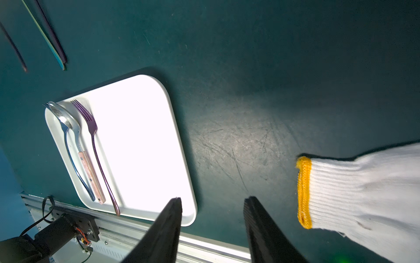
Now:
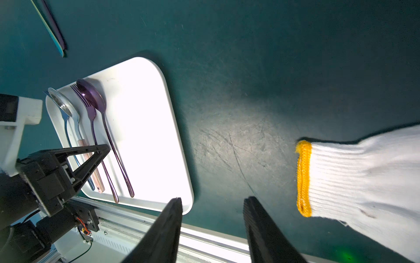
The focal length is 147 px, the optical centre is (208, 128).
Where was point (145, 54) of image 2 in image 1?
[148, 71]
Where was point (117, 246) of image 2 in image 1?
[118, 255]
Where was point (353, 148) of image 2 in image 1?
[350, 165]
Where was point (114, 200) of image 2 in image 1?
[115, 211]
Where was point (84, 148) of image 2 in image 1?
moved
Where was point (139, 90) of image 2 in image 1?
[142, 105]
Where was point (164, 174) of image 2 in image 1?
[167, 186]
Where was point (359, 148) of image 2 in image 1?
[356, 165]
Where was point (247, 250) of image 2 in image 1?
[248, 258]
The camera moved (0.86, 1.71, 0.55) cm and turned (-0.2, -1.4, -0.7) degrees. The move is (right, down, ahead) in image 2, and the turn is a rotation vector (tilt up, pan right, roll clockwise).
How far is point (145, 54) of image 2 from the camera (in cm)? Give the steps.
Match in image 1: (148, 71)
Lens distortion: small, but non-square pixels can throw off triangulation
Depth ~ 19.4 cm
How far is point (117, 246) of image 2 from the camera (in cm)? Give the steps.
Match in image 1: (118, 255)
Lens distortion: small, but non-square pixels can throw off triangulation
Depth ~ 36.3 cm
